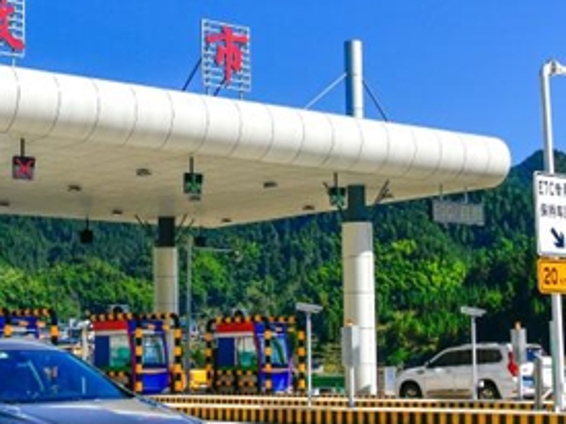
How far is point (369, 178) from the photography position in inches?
1189

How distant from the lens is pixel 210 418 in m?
27.8

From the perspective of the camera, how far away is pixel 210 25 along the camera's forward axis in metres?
26.2

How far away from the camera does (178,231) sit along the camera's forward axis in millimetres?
40192

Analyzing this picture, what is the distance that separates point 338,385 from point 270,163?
26850 mm

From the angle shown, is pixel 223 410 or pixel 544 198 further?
pixel 223 410

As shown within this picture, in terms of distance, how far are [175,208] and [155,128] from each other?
42.2 feet

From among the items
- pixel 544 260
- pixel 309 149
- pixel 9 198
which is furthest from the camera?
pixel 9 198

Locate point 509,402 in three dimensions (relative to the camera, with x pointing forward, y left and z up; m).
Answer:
(29.50, -5.40, -4.58)

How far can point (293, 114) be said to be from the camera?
87.2ft

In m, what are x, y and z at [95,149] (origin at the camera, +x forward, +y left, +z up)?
(25.40, 3.98, 1.34)

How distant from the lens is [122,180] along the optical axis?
30513 mm

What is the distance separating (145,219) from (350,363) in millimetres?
15999

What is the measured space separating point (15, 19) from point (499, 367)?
16.6 meters

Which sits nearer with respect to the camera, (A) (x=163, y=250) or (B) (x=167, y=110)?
(B) (x=167, y=110)

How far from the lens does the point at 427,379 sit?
3402 cm

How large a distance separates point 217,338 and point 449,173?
409 inches

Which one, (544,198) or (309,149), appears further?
(309,149)

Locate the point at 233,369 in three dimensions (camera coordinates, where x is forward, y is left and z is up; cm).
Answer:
(3638, 150, -477)

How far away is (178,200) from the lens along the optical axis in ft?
114

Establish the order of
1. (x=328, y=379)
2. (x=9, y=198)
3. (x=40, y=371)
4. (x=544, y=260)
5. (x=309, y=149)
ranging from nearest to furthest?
(x=40, y=371) → (x=544, y=260) → (x=309, y=149) → (x=9, y=198) → (x=328, y=379)

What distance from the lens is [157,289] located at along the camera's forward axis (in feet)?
128

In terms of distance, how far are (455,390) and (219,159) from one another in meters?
10.5
